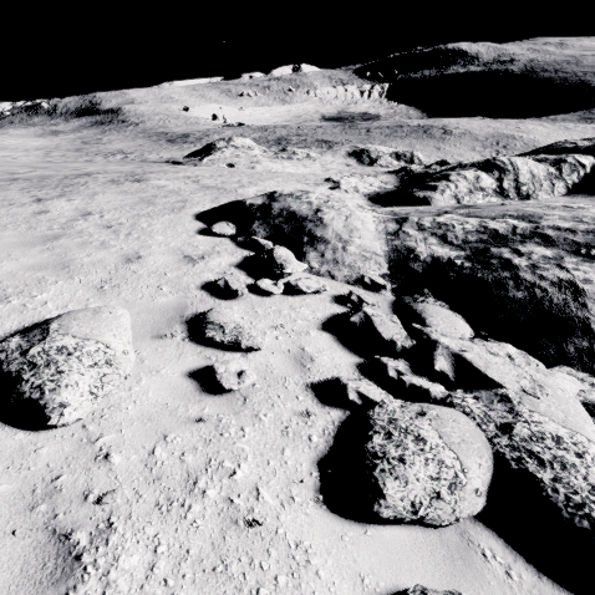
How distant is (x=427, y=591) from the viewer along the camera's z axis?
2.80m

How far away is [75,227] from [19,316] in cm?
441

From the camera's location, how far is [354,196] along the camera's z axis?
20902 millimetres

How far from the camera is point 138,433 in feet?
12.3

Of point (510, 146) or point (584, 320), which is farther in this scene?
point (510, 146)

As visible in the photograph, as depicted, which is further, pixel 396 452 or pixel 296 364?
pixel 296 364

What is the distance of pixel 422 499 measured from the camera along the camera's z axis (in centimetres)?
351

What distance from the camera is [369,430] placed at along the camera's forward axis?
4129 mm

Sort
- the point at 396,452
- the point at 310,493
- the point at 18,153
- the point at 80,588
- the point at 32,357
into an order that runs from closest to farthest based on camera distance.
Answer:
the point at 80,588, the point at 310,493, the point at 396,452, the point at 32,357, the point at 18,153

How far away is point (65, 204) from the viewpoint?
1073 centimetres

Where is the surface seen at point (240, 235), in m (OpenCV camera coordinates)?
(-1.38, -1.49, 9.60)

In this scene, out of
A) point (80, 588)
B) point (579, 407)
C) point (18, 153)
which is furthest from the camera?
point (18, 153)

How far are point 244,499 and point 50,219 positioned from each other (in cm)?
874

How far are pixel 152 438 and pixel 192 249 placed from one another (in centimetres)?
533

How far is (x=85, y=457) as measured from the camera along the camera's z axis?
3.40m

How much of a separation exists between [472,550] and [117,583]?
2.76 metres

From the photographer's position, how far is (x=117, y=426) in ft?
12.4

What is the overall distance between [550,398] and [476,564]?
8.71ft

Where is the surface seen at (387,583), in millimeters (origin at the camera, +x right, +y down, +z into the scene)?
(667, 2126, 2961)

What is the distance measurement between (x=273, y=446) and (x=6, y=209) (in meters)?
9.72

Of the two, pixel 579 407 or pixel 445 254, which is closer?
pixel 579 407

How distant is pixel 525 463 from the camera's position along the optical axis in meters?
3.96

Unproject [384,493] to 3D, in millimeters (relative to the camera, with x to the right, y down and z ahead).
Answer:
(733, 1674, 3403)
